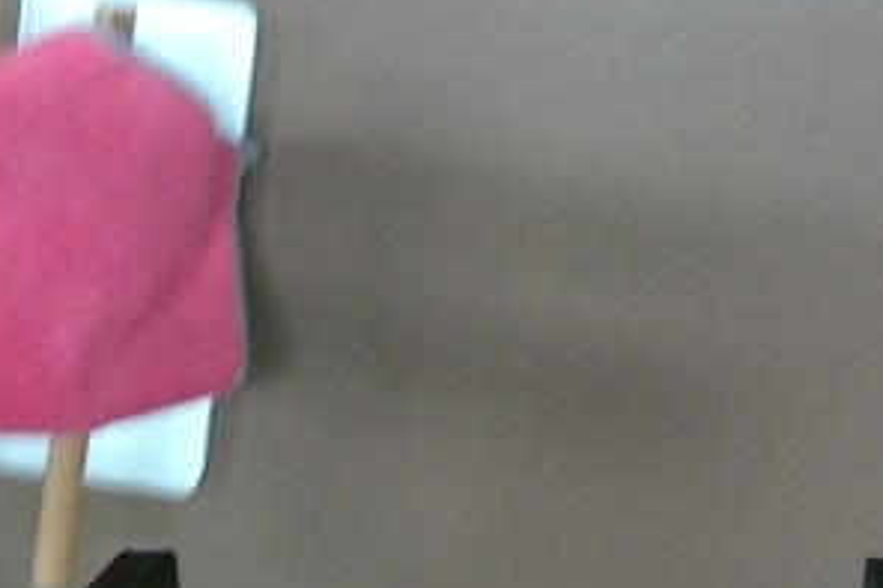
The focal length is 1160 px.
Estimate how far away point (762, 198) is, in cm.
55.4
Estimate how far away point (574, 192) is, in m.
0.550
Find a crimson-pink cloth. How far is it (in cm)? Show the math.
Pixel: (49, 264)
Edges: (37, 41), (52, 432)
Span in pixels = √((52 - 37)² + (432 - 41)²) = 391 px
Actual span ≈ 14.7 cm
Depth = focal length · actual span / span in pixels = 1160 · 14.7 / 391 = 43.6 cm
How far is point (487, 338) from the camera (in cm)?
56.0
